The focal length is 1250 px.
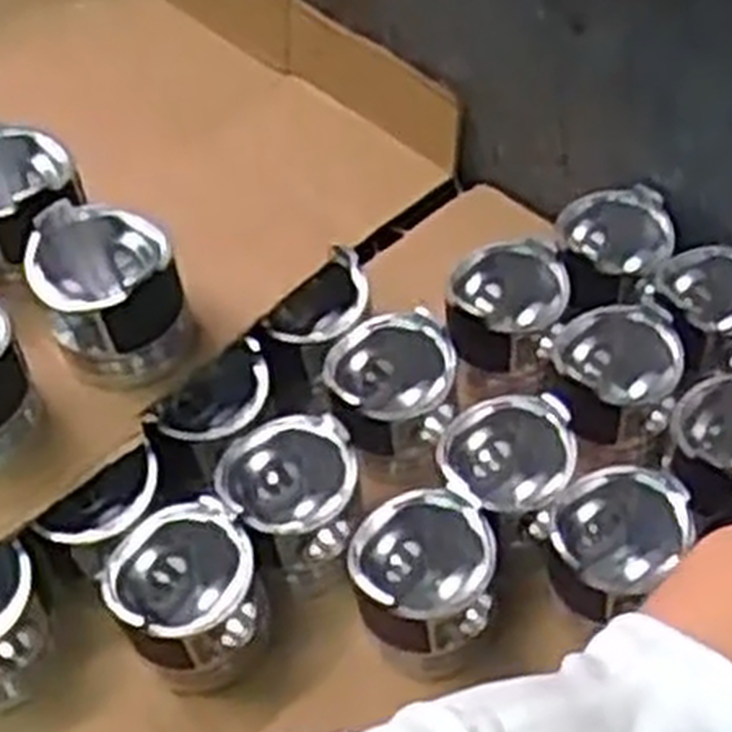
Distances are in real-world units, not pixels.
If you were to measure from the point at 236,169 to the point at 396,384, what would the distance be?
12.02 inches

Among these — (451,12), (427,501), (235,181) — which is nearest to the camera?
(427,501)

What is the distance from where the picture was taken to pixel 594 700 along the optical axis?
264 mm

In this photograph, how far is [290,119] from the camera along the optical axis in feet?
3.642

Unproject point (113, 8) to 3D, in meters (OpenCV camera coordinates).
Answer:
(-0.234, -0.333, 1.196)

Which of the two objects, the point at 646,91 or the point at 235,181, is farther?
the point at 235,181

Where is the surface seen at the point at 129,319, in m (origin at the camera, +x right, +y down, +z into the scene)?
(-0.137, -0.027, 0.745)

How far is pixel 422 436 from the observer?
81.2cm

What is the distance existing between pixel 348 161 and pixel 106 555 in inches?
17.07

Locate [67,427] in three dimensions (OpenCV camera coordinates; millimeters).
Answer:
(-178, 37, 773)

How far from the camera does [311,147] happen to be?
107.5 cm

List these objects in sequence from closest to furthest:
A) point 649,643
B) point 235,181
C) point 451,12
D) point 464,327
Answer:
point 649,643 → point 464,327 → point 451,12 → point 235,181

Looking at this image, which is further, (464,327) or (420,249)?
(420,249)

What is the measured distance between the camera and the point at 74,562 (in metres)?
0.763

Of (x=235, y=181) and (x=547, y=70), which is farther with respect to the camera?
(x=235, y=181)

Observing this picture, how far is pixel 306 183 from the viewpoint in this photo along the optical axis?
1045 mm

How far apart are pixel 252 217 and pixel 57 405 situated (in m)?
0.284

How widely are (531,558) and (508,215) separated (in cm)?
33.3

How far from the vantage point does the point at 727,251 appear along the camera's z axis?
0.854m

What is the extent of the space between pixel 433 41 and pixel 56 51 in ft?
1.232

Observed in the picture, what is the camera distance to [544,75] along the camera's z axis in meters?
0.904

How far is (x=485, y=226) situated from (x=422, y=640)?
0.391m

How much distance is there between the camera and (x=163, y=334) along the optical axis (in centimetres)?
78.4
